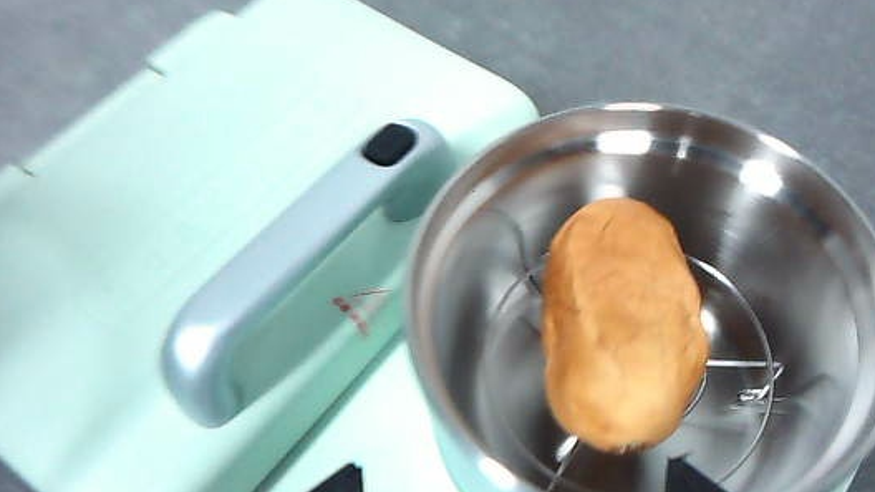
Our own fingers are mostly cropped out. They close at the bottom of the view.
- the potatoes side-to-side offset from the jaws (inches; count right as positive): +1.4
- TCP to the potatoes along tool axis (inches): 4.4
